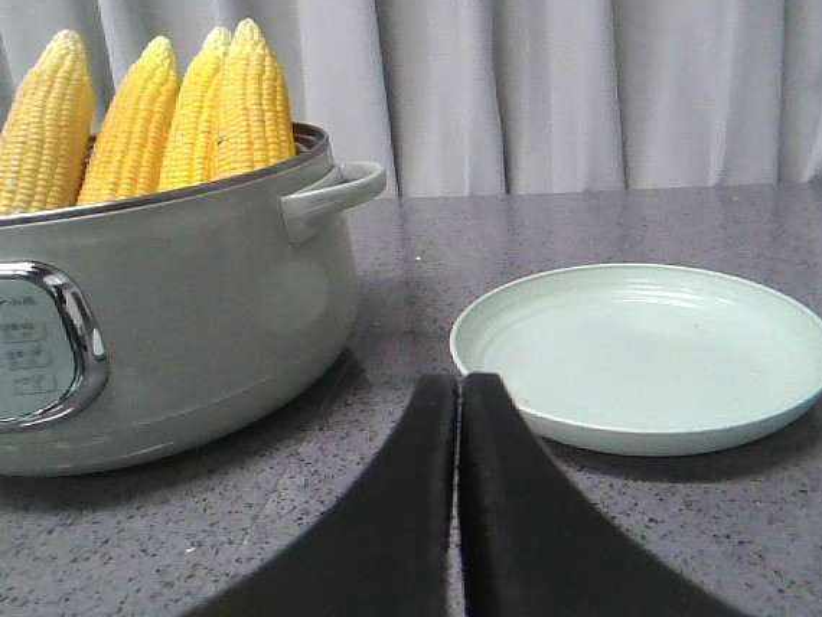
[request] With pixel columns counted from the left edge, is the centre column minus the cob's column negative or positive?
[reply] positive
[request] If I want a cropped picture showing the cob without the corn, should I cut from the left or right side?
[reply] left
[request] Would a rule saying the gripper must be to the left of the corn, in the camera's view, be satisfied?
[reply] no
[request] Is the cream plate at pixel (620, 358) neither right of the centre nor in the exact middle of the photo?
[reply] no
